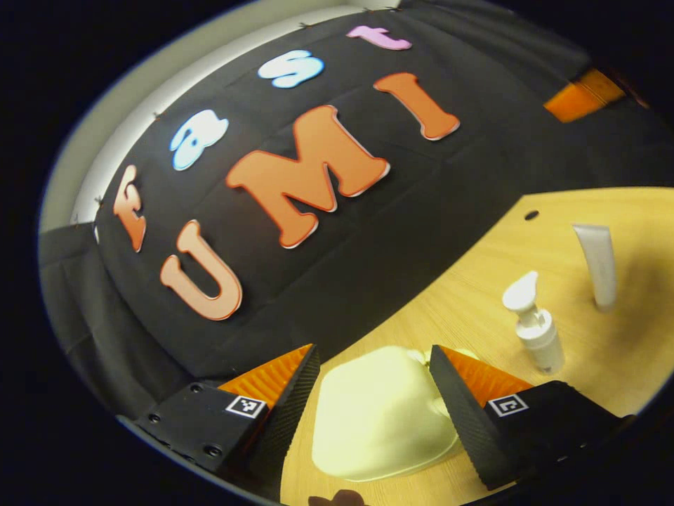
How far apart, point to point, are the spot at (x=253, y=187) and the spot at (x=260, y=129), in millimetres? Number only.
192
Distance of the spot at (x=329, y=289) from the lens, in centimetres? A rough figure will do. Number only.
63
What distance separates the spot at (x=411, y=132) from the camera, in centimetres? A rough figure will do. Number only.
48
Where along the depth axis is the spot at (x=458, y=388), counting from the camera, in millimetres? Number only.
76
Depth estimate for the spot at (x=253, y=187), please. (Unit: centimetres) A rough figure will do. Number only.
55
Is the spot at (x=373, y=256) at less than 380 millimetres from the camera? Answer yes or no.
No
